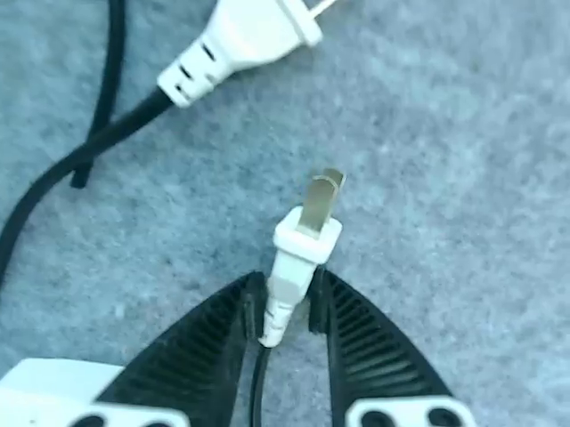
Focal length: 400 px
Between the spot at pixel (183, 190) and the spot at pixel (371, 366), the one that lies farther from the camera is the spot at pixel (183, 190).
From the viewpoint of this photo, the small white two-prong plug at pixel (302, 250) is 10 centimeters away.
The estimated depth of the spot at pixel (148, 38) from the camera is 10 centimeters.
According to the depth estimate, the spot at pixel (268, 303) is 12 centimeters from the camera.
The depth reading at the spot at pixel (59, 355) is 13 centimeters.
